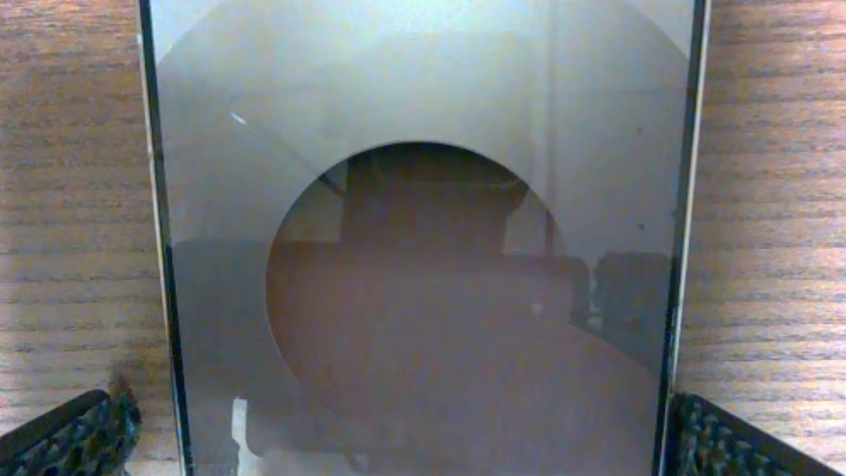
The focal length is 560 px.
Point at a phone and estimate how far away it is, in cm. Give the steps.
Pixel: (422, 81)
Endpoints: (157, 228), (686, 228)
Apparent span = 686 - 157 = 529 px
Real span: about 8.4 cm
Distance = focal length * real span / apparent span = 560 * 8.4 / 529 = 8.9 cm
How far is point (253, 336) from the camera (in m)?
0.091
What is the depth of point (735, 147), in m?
0.087
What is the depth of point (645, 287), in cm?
8.9
